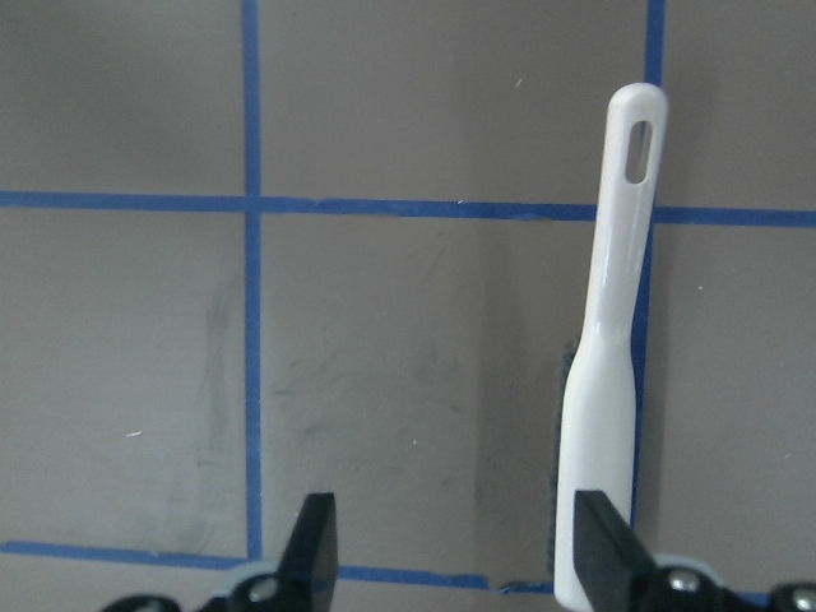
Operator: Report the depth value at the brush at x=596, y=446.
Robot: 30.8 cm
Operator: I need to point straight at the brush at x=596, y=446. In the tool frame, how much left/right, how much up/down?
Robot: Right by 8.3 cm, down by 3.0 cm
